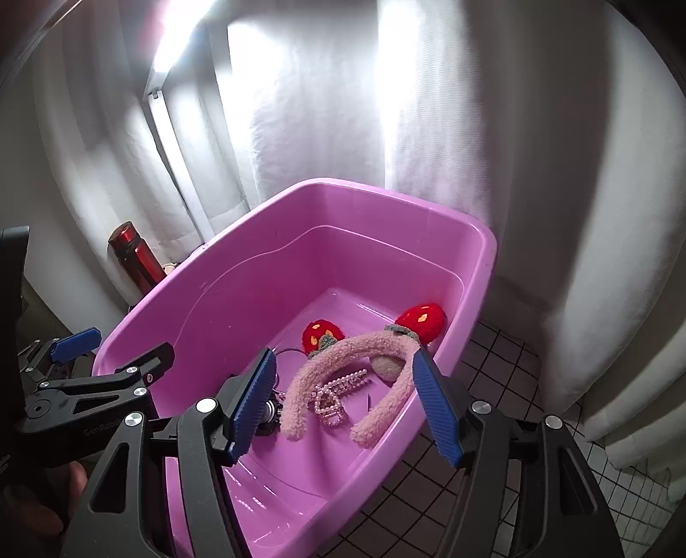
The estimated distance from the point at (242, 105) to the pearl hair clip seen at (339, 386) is 14.8 inches.
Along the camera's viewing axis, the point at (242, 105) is 10.2 inches out.
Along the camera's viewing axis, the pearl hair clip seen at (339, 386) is 12.2 inches out.
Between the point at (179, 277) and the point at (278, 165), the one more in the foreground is the point at (179, 277).
